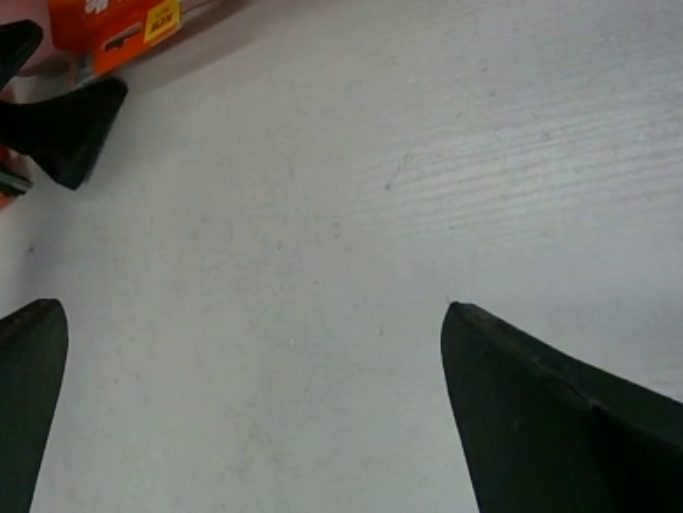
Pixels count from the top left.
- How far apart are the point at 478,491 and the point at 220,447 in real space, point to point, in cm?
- That's roughly 29.3 cm.
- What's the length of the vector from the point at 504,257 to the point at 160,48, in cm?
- About 24.3 cm apart.
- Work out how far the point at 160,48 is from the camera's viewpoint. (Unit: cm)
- It's 40.7 cm away.
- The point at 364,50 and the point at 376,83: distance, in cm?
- About 1.8 cm apart.
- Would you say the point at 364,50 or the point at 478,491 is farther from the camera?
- I'd go with the point at 364,50.
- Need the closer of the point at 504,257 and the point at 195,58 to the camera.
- That would be the point at 504,257.
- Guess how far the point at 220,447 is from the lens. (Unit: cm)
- The depth is 40.0 cm.
